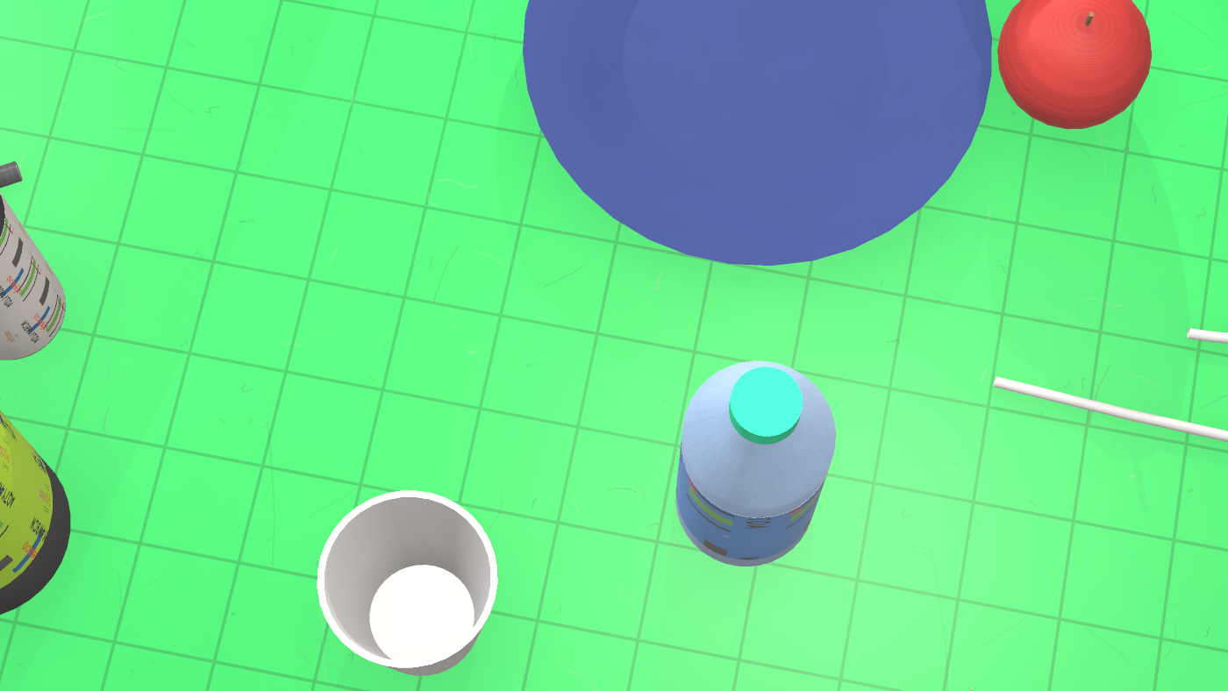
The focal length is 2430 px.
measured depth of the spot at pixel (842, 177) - 47.5 inches
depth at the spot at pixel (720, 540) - 43.9 inches
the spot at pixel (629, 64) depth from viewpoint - 48.4 inches
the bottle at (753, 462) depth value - 40.4 inches
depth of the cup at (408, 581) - 45.2 inches
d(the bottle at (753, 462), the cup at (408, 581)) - 8.2 inches
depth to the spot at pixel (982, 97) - 47.4 inches
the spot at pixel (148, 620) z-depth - 45.2 inches
